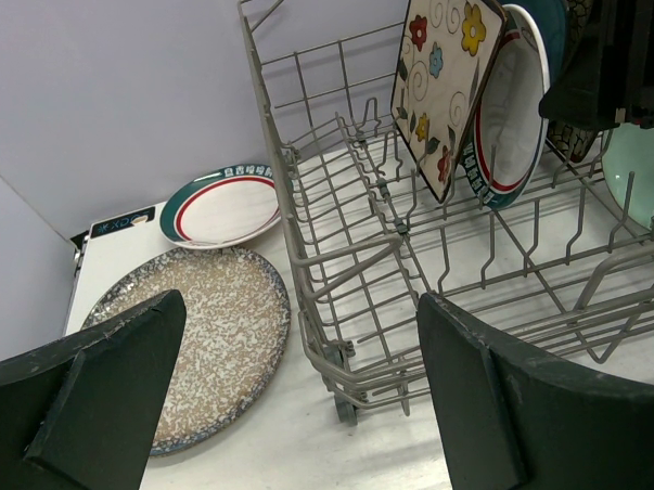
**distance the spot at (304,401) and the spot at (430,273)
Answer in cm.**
19.9 centimetres.

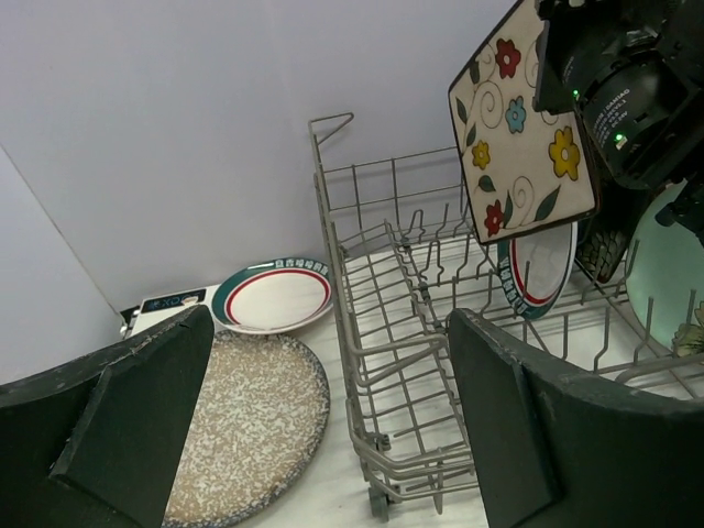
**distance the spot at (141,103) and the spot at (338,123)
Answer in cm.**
26.1 centimetres.

